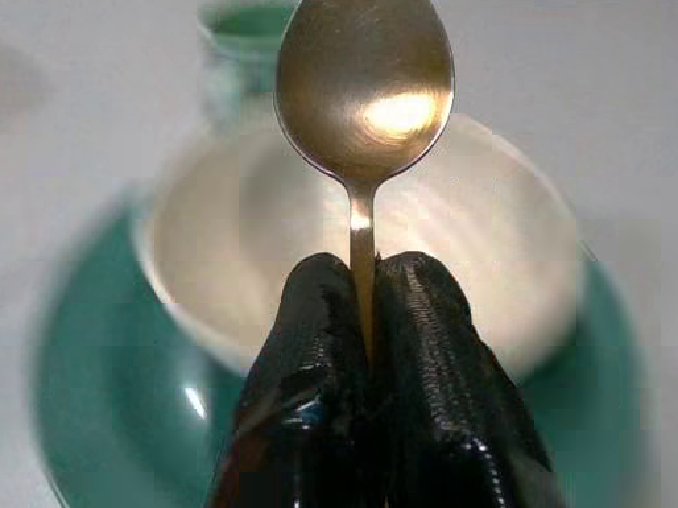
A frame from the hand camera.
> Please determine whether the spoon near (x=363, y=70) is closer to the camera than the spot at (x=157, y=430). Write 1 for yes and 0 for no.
1
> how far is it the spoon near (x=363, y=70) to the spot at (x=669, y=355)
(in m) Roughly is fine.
0.19m
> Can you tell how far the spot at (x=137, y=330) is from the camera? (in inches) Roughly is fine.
9in
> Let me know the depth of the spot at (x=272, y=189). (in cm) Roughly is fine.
24cm
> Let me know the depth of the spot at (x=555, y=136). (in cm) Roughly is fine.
37cm
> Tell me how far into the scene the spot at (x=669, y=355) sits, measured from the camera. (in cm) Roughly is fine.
23cm
